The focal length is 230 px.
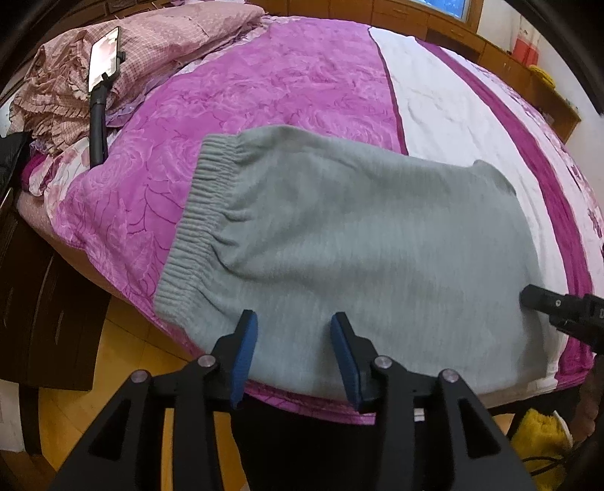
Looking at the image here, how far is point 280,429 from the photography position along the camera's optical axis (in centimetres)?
11.8

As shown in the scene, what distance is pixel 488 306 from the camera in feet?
0.402

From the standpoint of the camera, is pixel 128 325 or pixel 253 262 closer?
pixel 253 262

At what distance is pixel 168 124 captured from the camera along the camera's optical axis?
217 mm

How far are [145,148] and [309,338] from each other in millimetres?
245

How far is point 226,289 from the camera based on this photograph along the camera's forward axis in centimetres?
12.7

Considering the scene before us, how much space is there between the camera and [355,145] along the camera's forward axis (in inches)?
5.72

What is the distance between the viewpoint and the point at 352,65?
33.6 cm

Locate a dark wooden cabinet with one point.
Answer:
(45, 302)

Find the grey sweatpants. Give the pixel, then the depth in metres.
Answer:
[359, 246], 0.135 metres

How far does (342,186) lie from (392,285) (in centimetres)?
6.9

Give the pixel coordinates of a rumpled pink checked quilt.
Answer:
(159,45)

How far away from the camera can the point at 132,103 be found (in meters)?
0.263

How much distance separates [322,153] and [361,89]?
25.6 cm

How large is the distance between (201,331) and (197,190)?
0.272ft

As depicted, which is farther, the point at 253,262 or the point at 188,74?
the point at 188,74

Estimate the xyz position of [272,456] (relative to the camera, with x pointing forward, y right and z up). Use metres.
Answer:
(0.112, -0.013, -0.132)

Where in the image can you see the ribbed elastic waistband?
(196, 227)

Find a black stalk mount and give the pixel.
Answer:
(98, 129)

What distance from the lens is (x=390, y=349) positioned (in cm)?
11.5

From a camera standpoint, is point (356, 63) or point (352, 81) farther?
point (356, 63)

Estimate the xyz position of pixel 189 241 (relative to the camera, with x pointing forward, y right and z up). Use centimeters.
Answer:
(12.4, -5.9, 1.0)
